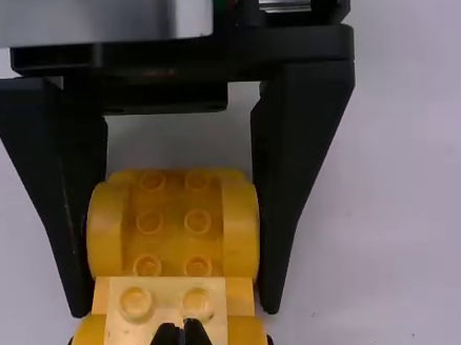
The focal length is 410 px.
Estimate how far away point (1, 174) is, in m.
0.183
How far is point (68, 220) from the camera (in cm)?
12.2
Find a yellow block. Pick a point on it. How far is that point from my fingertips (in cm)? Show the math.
Where the fingertips would meet: pixel (180, 344), depth ~ 9.5 cm
Yellow block: pixel (167, 224), depth ~ 12.4 cm
Forward = object depth - fingertip depth = 12.4 - 9.5 = 2.9 cm
Right of the fingertips ~ -0.3 cm
Down from the fingertips ~ -2.5 cm
Total distance = sqrt(forward**2 + right**2 + down**2) = sqrt(2.9**2 + (-0.3)**2 + (-2.5)**2) = 3.8 cm
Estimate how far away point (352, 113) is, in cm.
18.7
